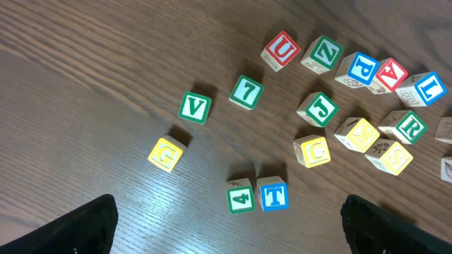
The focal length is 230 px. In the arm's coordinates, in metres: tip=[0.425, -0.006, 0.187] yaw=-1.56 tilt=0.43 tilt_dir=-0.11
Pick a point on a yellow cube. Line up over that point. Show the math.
Yellow cube: at (168, 150)
Spot straight below the gripper: (217, 149)
Offset right in the picture ~ -0.056 m
Offset up in the picture ~ 0.002 m
Picture right, in the arm's axes = (cos(yaw), sin(yaw)) = (cos(-1.56), sin(-1.56)) = (0.011, -1.000)
Picture up, in the arm's axes = (-sin(yaw), cos(yaw)) = (1.000, 0.011)
Move = offset right * picture right + offset up * picture up = -0.056 * (0.011, -1.000) + 0.002 * (1.000, 0.011) = (0.001, 0.056) m
Goal = tip + move = (0.425, -0.006) + (0.001, 0.056) = (0.426, 0.050) m
Distance to move = sqrt(0.001**2 + 0.056**2) = 0.056 m
Lined up before moving (within 0.02 m)? 0.056 >= 0.02, so no
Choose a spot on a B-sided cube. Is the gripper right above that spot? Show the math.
B-sided cube: at (388, 155)
Spot straight below the gripper: (217, 149)
Offset right in the picture ~ 0.198 m
Offset up in the picture ~ -0.002 m
Picture right, in the arm's axes = (cos(yaw), sin(yaw)) = (cos(-1.56), sin(-1.56)) = (0.011, -1.000)
Picture up, in the arm's axes = (-sin(yaw), cos(yaw)) = (1.000, 0.011)
Move = offset right * picture right + offset up * picture up = 0.198 * (0.011, -1.000) + (-0.002) * (1.000, 0.011) = (0.000, -0.198) m
Goal = tip + move = (0.425, -0.006) + (0.000, -0.198) = (0.425, -0.204) m
Distance to move = sqrt(0.000**2 + (-0.198)**2) = 0.198 m
Lined up (within 0.02 m)? 0.198 >= 0.02, so no
